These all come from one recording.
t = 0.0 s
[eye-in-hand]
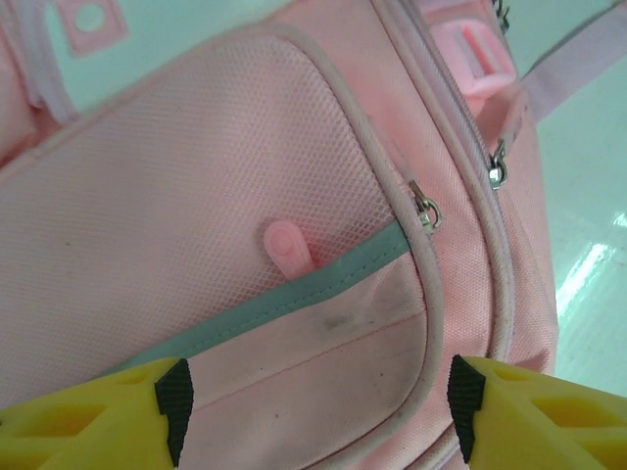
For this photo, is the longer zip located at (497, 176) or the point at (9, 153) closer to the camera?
The longer zip located at (497, 176), I think.
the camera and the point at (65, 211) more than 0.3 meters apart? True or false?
false
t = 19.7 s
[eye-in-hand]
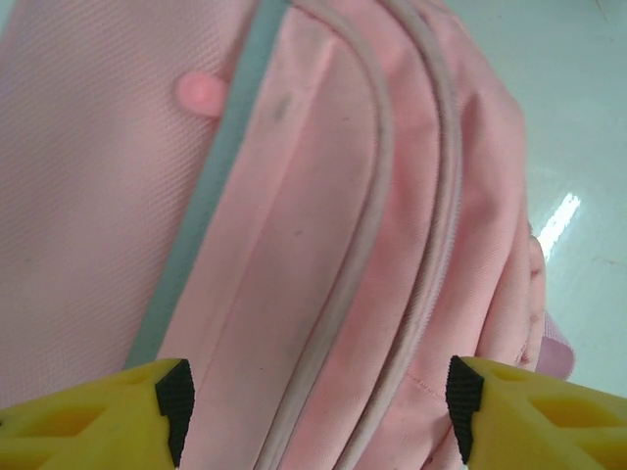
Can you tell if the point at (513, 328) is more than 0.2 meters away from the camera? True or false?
false
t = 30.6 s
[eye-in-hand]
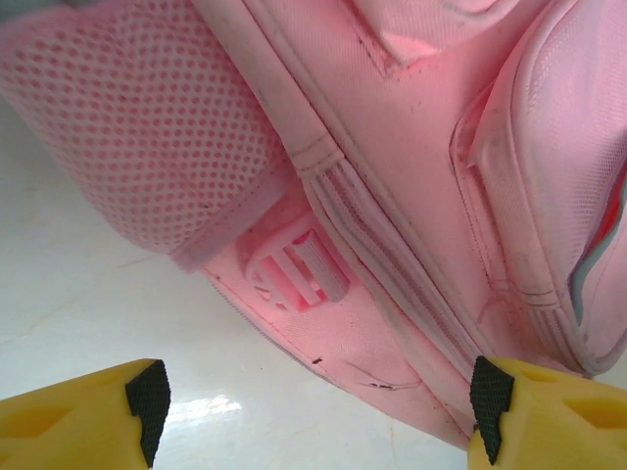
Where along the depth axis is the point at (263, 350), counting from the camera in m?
Around 0.220 meters.
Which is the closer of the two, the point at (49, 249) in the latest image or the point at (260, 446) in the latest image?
Pretty sure it's the point at (49, 249) in the latest image.
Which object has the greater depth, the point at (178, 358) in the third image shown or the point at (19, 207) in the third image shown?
The point at (178, 358) in the third image shown is further.
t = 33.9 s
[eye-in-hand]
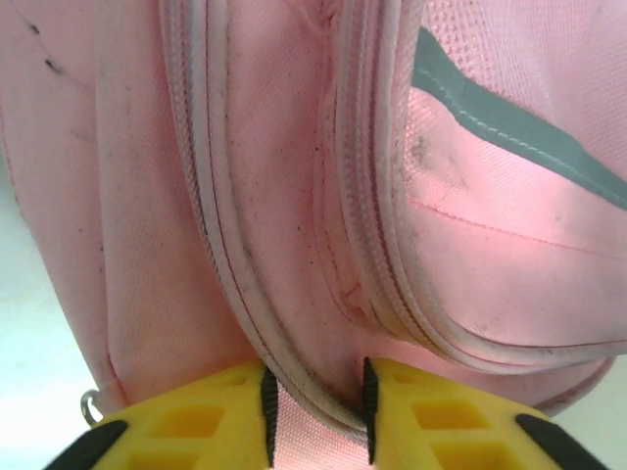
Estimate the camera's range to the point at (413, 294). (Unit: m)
The camera is 0.083 meters from the point at (413, 294).
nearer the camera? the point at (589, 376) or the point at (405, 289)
The nearer one is the point at (405, 289).
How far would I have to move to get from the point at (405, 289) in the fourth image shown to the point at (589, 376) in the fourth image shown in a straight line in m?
~0.108 meters
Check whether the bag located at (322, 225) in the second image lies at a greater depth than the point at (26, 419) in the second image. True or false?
true
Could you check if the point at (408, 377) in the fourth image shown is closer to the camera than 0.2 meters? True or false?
true
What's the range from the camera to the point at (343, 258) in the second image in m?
The point at (343, 258) in the second image sits about 0.125 meters away.
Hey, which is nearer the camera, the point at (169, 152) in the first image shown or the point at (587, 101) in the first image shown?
The point at (169, 152) in the first image shown is nearer.
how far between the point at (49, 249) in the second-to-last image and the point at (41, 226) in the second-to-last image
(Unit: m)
0.009 meters or so.
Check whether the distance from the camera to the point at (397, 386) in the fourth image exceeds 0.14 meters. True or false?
false
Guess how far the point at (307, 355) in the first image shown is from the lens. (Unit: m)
Around 0.128 meters.
